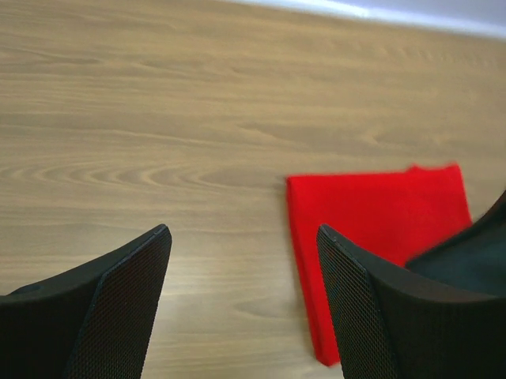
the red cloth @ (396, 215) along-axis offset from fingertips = 5 in
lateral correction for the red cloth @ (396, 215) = right
